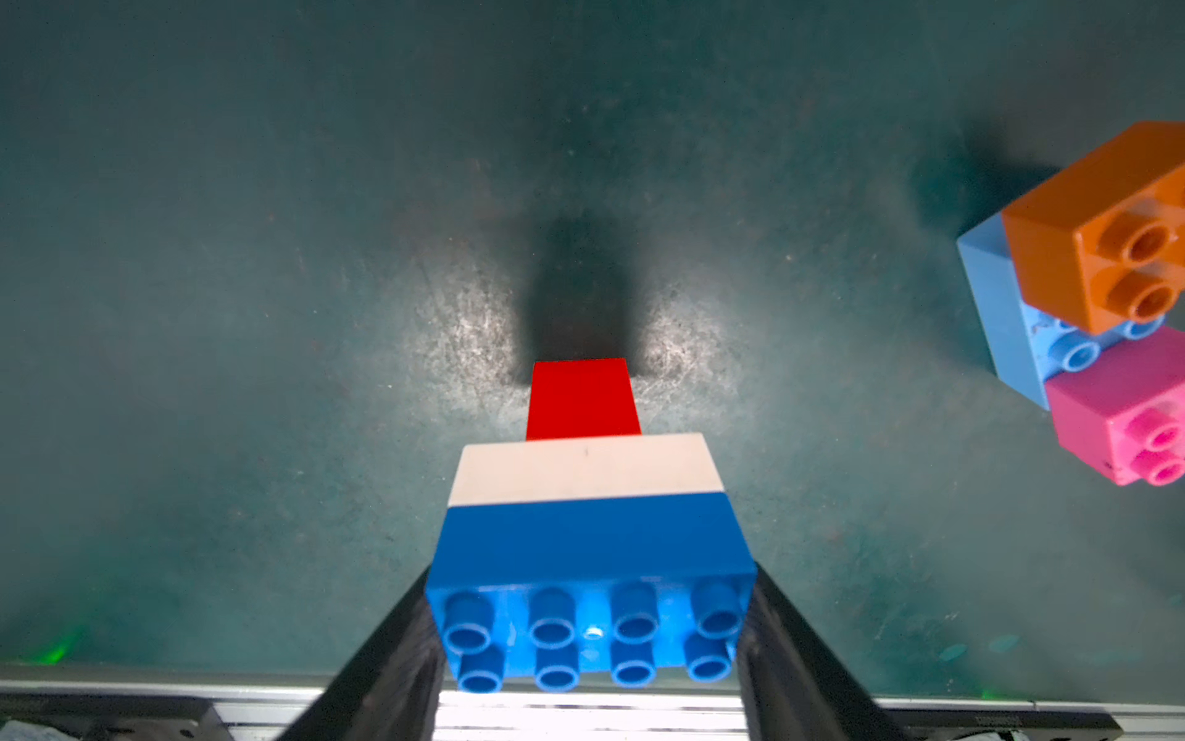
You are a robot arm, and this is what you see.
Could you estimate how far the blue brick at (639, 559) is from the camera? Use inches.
about 3.0 in
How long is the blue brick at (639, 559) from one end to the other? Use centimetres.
about 5.9 cm
